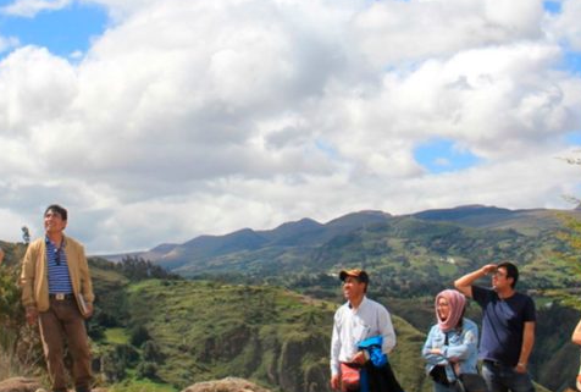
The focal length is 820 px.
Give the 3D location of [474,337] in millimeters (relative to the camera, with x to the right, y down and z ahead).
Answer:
(1622, 1255, 7370)

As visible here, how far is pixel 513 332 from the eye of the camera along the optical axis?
7353mm

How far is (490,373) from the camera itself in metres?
7.49

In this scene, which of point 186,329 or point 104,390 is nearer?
point 104,390

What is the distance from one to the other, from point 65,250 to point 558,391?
49415 mm

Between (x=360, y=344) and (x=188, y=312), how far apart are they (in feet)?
153

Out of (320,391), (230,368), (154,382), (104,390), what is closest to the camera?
(104,390)

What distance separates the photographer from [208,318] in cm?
5264

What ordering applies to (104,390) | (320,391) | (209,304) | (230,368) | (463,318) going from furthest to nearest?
(209,304) → (230,368) → (320,391) → (104,390) → (463,318)

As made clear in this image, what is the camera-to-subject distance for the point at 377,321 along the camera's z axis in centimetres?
748

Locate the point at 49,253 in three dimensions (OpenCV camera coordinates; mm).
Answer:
(-2287, 545, 7659)

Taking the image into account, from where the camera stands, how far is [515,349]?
24.1ft

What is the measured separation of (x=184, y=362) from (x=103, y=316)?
19.6 ft

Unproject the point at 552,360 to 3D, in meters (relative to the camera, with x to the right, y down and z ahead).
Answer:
(17.75, 11.20, 56.86)

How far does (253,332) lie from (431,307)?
23.4m

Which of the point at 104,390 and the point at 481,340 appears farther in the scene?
the point at 104,390

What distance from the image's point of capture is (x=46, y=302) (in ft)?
24.7

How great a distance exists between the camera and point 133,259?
72.7 meters

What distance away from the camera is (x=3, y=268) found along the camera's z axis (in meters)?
14.9

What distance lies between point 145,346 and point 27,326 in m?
28.6

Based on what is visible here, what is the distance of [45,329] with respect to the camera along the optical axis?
7.58 metres

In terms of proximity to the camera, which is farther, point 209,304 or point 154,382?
point 209,304

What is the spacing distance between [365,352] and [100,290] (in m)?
46.1
